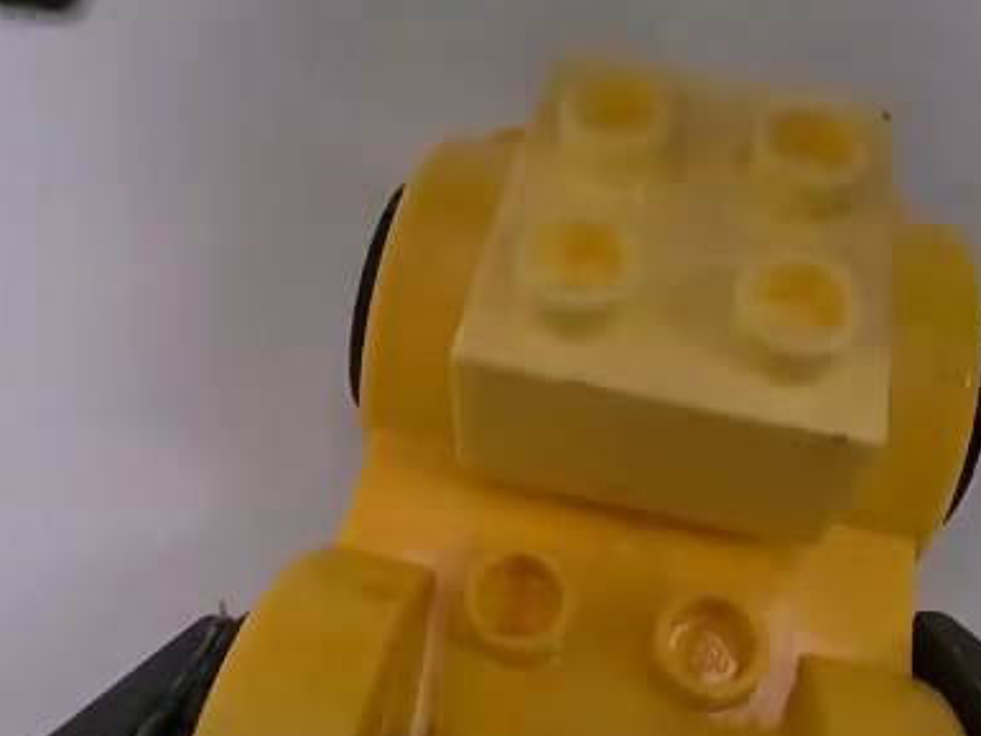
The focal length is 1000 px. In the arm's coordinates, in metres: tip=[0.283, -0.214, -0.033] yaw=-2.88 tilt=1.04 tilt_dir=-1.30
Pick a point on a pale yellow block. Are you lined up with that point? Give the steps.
Pale yellow block: at (679, 306)
Going straight down, the gripper lands at: (551, 676)
Error right in the image ≈ 0.010 m
Error up in the image ≈ 0.018 m
Image right, in the arm's axes = (cos(yaw), sin(yaw)) = (cos(-2.88), sin(-2.88)) = (-0.966, -0.259)
Image up, in the arm's axes = (-sin(yaw), cos(yaw)) = (0.259, -0.966)
Move = error right × image right + error up × image up = 0.010 × (-0.966, -0.259) + 0.018 × (0.259, -0.966) = (-0.005, -0.020) m
Target = tip + move = (0.283, -0.214) + (-0.005, -0.020) = (0.278, -0.234) m
Length of the move = √((-0.005)² + (-0.020)²) = 0.021 m
Lined up (within 0.02 m)? 0.021 ≥ 0.02, so no
